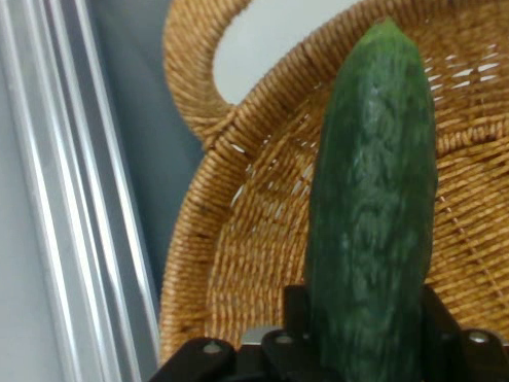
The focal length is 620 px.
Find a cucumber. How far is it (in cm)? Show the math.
Position in the image: (373, 188)
Edges: (309, 212), (431, 220)
Apparent size = √((431 − 309)² + (220 − 212)²) = 122 px
Real size ≈ 3.1 cm
Distance from the camera = focal length × real size / apparent size = 620 × 3.1 / 122 = 15.8 cm
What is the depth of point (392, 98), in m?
0.15
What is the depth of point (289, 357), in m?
0.13
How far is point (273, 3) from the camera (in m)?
0.33
